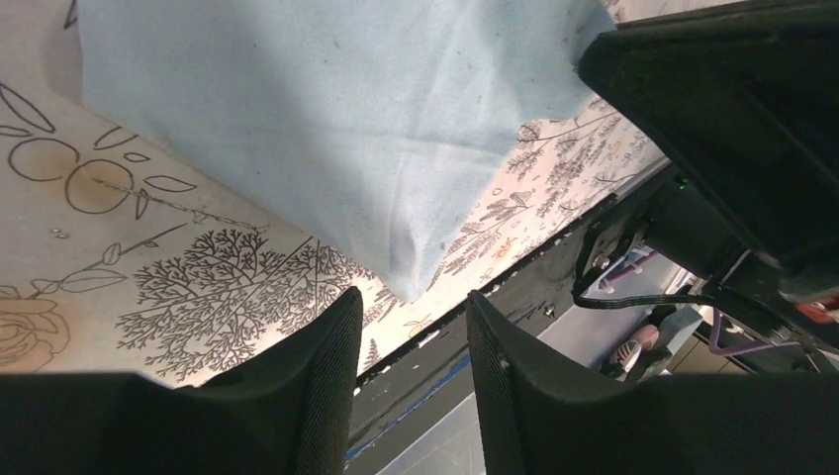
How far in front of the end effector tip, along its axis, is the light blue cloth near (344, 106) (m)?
Approximately 0.020 m.
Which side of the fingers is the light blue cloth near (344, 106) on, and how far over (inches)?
0.7 in left, approximately.
